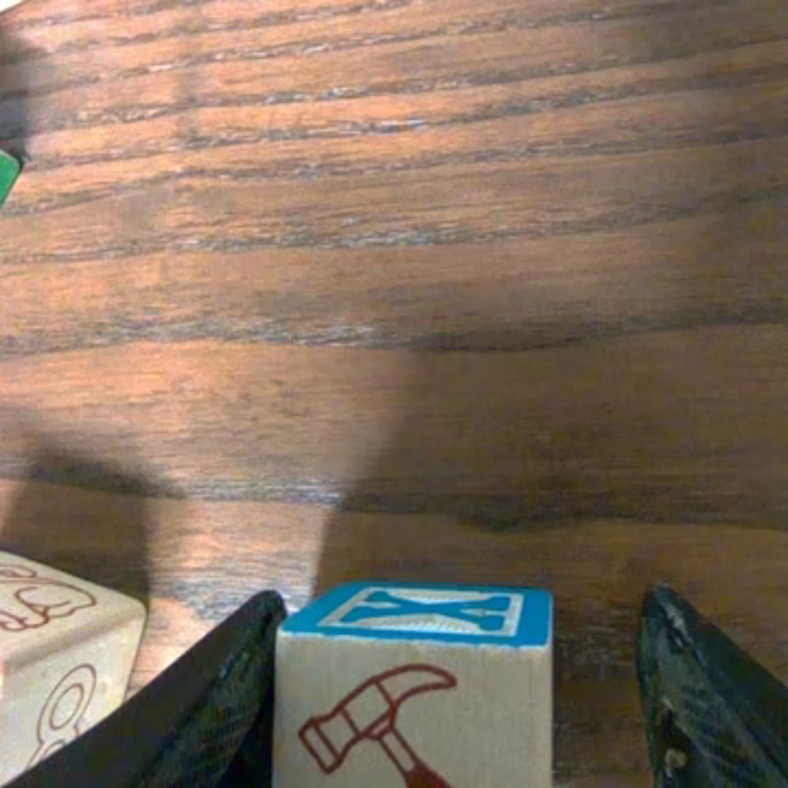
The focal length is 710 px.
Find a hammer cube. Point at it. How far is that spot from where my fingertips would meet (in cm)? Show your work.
Where the fingertips would meet: at (449, 651), depth ≈ 9.5 cm
Hammer cube: at (410, 657), depth ≈ 7.5 cm
Ahead = object depth - fingertip depth = 7.5 - 9.5 = -2.0 cm
Right of the fingertips ≈ -0.4 cm
Down from the fingertips ≈ -0.7 cm
Straight-line distance = sqrt(ahead^2 + right^2 + down^2) = sqrt((-2.0)^2 + (-0.4)^2 + (-0.7)^2) = 2.2 cm
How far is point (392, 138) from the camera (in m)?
0.111
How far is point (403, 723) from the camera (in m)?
0.075
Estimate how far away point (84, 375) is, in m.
0.116
